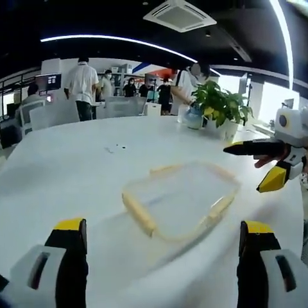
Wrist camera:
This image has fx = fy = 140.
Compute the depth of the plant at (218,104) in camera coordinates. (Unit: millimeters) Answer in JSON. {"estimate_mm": 642}
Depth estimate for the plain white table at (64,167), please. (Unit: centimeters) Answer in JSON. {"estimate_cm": 32.1}
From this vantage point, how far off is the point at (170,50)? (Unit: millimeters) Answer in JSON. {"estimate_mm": 3858}
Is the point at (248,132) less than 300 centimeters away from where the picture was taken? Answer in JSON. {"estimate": true}
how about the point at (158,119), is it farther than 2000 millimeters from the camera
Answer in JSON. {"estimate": false}
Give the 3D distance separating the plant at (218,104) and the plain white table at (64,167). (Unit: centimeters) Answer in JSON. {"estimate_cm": 74.4}
